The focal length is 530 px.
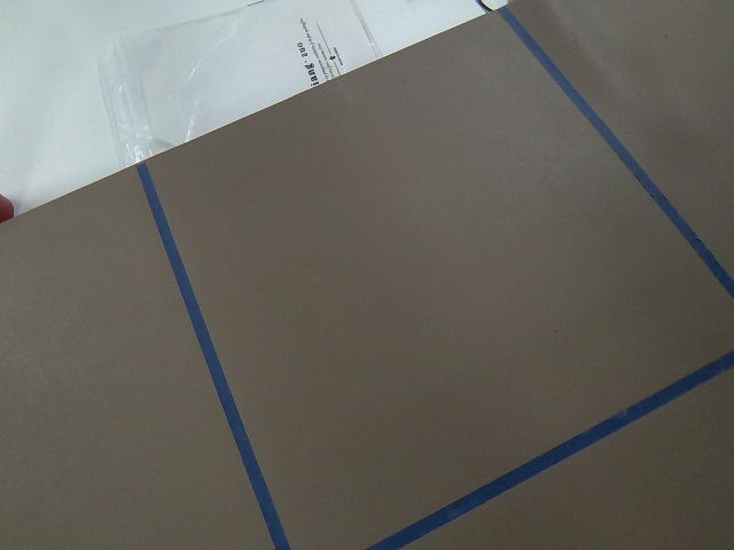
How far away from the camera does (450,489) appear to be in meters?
0.38

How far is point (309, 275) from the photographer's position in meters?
0.46

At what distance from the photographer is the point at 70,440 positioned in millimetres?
417

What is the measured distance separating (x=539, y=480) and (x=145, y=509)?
0.29m

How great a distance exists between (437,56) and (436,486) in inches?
15.84

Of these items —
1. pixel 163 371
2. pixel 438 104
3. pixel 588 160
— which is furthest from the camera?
pixel 438 104

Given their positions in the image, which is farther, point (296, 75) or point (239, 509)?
point (296, 75)

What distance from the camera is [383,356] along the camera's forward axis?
42.5 cm

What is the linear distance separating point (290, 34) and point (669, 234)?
1.673 feet

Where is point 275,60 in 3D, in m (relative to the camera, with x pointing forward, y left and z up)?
(0.674, 0.116, 0.276)

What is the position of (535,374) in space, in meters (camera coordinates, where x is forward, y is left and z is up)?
(0.411, -0.129, -0.074)

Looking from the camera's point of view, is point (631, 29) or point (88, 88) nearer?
point (631, 29)

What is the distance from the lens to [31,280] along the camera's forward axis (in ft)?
1.55

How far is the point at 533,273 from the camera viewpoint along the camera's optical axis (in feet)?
1.45

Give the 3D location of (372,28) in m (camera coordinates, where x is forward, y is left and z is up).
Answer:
(0.685, -0.006, 0.322)

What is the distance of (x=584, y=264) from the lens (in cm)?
44.2

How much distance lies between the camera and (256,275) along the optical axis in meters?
0.46

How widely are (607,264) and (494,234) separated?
3.70 inches

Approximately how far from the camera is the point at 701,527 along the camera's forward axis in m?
0.36

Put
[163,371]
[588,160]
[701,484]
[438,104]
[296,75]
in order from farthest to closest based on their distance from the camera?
[296,75] → [438,104] → [588,160] → [163,371] → [701,484]

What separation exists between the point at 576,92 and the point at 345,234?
26.1 centimetres

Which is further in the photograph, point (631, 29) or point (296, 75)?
point (296, 75)

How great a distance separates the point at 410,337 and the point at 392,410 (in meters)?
0.06
